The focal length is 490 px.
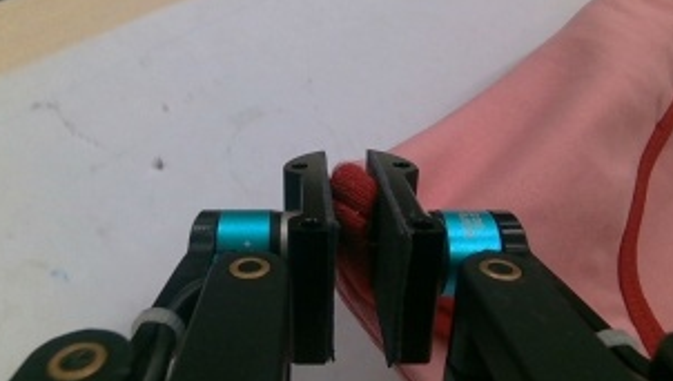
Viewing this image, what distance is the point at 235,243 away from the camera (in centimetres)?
8.3

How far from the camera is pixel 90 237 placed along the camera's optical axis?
183 millimetres

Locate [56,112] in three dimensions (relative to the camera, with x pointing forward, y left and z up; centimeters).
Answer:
(21.4, 12.9, 3.6)

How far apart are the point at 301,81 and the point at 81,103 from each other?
105mm

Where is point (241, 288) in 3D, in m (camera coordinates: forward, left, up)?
(0.066, 0.013, -0.013)

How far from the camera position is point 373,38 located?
262 mm

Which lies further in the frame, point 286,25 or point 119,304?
point 286,25

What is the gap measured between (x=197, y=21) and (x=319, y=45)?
0.068m

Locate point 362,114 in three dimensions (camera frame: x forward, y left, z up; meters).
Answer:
(0.232, -0.012, 0.036)

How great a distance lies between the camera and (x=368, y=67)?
249 mm

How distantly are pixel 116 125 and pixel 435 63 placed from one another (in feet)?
0.529

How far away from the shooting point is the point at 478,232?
0.086 m

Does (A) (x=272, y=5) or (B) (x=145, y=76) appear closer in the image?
(B) (x=145, y=76)

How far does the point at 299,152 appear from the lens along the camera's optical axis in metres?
0.215

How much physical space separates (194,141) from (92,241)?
61 millimetres

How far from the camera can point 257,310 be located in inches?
2.44

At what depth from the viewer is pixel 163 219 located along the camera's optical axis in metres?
0.191

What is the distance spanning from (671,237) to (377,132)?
0.420 ft

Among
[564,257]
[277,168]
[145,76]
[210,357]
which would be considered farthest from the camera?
[145,76]

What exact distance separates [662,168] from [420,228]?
19.1 cm

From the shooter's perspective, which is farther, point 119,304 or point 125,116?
point 125,116

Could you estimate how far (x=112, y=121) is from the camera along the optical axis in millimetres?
215

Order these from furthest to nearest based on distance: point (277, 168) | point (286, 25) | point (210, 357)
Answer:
point (286, 25), point (277, 168), point (210, 357)
